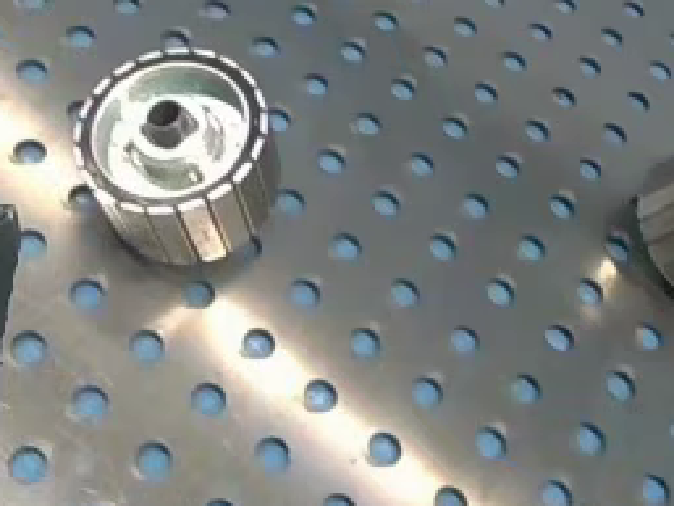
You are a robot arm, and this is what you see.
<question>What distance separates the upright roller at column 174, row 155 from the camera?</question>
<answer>~20.0 centimeters</answer>
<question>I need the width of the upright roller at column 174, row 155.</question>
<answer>~3.6 centimeters</answer>
